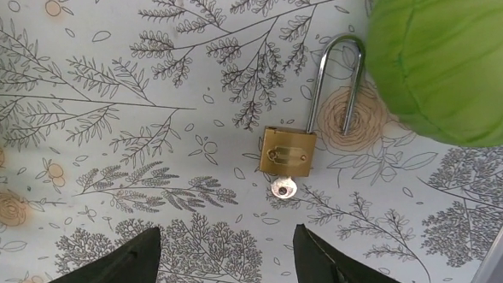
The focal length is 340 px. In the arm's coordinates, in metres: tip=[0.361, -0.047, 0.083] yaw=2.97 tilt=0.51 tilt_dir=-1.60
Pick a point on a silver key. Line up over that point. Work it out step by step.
Silver key: pixel (282, 188)
Going straight down, the gripper lands at: (236, 182)
Gap right in the image ≈ 0.029 m
Gap up in the image ≈ -0.001 m
Image right, in the arm's axes = (cos(yaw), sin(yaw)) = (cos(2.97), sin(2.97)) = (-0.985, 0.171)
Image up, in the arm's axes = (-sin(yaw), cos(yaw)) = (-0.171, -0.985)
Move = gap right * image right + gap up * image up = 0.029 * (-0.985, 0.171) + (-0.001) * (-0.171, -0.985) = (-0.028, 0.006) m
Target = tip + move = (0.361, -0.047) + (-0.028, 0.006) = (0.333, -0.041) m
Length of the move = sqrt((-0.028)^2 + 0.006^2) = 0.029 m
Lined up before moving (within 0.02 m)? 0.029 >= 0.02, so no
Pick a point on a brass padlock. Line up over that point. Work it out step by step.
Brass padlock: pixel (289, 150)
Going straight down, the gripper lands at: (236, 182)
Gap right in the image ≈ 0.030 m
Gap up in the image ≈ 0.026 m
Image right, in the arm's axes = (cos(yaw), sin(yaw)) = (cos(2.97), sin(2.97)) = (-0.985, 0.171)
Image up, in the arm's axes = (-sin(yaw), cos(yaw)) = (-0.171, -0.985)
Move = gap right * image right + gap up * image up = 0.030 * (-0.985, 0.171) + 0.026 * (-0.171, -0.985) = (-0.034, -0.020) m
Target = tip + move = (0.361, -0.047) + (-0.034, -0.020) = (0.327, -0.067) m
Length of the move = sqrt((-0.034)^2 + (-0.020)^2) = 0.039 m
Lined up before moving (within 0.02 m)? 0.039 >= 0.02, so no
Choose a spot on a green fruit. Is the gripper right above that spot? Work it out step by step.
Green fruit: pixel (435, 60)
Going straight down, the gripper lands at: (236, 182)
Gap right in the image ≈ 0.074 m
Gap up in the image ≈ 0.073 m
Image right, in the arm's axes = (cos(yaw), sin(yaw)) = (cos(2.97), sin(2.97)) = (-0.985, 0.171)
Image up, in the arm's axes = (-sin(yaw), cos(yaw)) = (-0.171, -0.985)
Move = gap right * image right + gap up * image up = 0.074 * (-0.985, 0.171) + 0.073 * (-0.171, -0.985) = (-0.085, -0.059) m
Target = tip + move = (0.361, -0.047) + (-0.085, -0.059) = (0.276, -0.106) m
Length of the move = sqrt((-0.085)^2 + (-0.059)^2) = 0.103 m
Lined up (within 0.02 m)? 0.103 >= 0.02, so no
